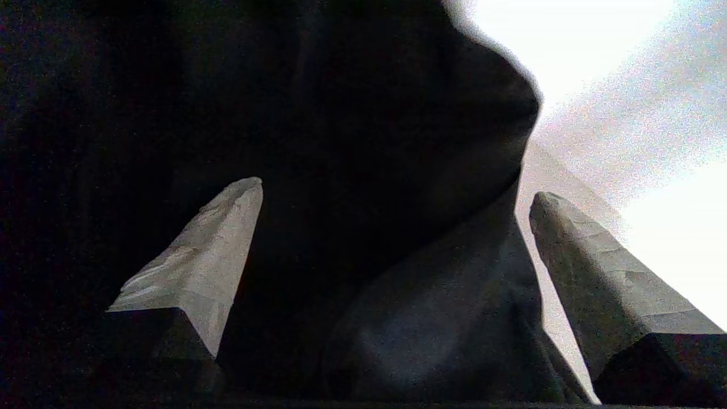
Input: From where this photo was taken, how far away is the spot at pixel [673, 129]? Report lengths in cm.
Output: 35.2
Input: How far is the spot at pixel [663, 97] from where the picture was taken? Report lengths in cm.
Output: 33.3
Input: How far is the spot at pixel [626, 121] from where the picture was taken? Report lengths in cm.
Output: 36.1
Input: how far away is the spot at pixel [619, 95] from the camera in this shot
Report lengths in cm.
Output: 34.5
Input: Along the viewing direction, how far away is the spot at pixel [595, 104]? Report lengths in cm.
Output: 35.9
